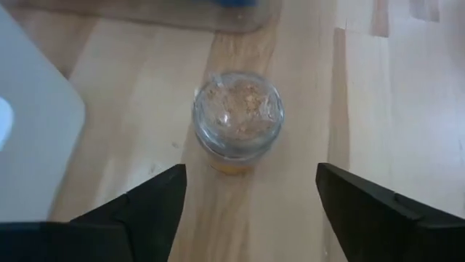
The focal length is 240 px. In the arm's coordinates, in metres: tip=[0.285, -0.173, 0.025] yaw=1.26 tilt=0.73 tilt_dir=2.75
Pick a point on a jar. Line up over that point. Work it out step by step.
Jar: pixel (237, 115)
Where the gripper would land: (246, 186)
Gap right in the picture ~ -0.011 m
Gap up in the picture ~ 0.020 m
Picture right, in the arm's axes = (cos(yaw), sin(yaw)) = (cos(1.26), sin(1.26)) = (0.306, 0.952)
Picture up, in the arm's axes = (-sin(yaw), cos(yaw)) = (-0.952, 0.306)
Move = gap right * picture right + gap up * picture up = -0.011 * (0.306, 0.952) + 0.020 * (-0.952, 0.306) = (-0.022, -0.004) m
Target = tip + move = (0.285, -0.173) + (-0.022, -0.004) = (0.263, -0.177) m
Length of the move = sqrt((-0.022)**2 + (-0.004)**2) = 0.022 m
Lined up before moving (within 0.02 m)? 0.022 >= 0.02, so no
